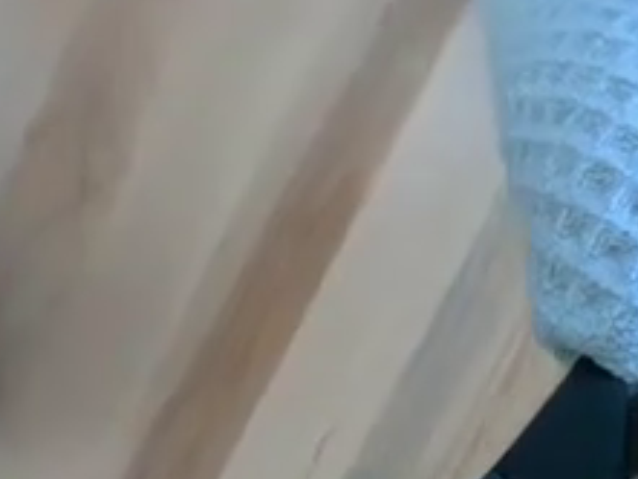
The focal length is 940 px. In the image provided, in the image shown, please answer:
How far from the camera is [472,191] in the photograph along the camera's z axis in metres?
0.344

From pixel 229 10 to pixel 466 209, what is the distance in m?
0.117

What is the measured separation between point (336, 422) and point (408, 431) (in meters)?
0.028

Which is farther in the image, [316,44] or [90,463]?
[90,463]

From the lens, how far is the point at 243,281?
1.234 ft

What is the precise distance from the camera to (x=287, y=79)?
36.3 cm

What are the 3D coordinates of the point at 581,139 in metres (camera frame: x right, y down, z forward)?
(0.033, -0.012, 0.113)

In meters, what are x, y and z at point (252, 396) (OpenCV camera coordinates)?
(-0.024, 0.061, 0.380)

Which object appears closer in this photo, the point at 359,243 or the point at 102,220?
the point at 359,243

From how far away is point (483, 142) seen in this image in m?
0.341

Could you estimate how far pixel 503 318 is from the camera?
34.5 cm

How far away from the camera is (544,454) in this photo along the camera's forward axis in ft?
0.248

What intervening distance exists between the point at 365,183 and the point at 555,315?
0.254 meters

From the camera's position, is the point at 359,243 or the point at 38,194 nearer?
the point at 359,243

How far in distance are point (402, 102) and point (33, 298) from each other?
16.8cm

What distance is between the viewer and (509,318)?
34.5 centimetres

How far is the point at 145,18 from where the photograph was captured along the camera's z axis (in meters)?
0.379

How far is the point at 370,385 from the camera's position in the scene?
36.4 cm

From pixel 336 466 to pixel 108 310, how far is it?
0.109m

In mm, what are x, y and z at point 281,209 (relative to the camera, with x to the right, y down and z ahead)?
(-12, -12, 369)

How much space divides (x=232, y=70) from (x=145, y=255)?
8.0 cm
